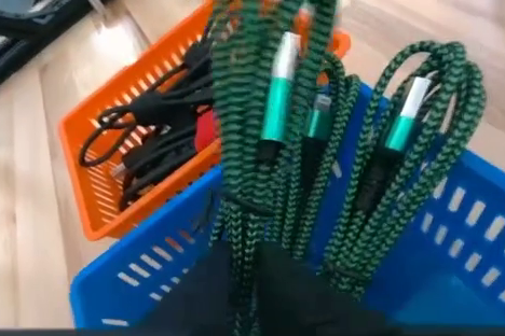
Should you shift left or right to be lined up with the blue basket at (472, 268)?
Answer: right
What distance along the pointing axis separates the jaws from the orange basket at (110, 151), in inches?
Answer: approximately 4 inches
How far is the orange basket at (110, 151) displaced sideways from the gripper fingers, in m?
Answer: left: 0.07 metres
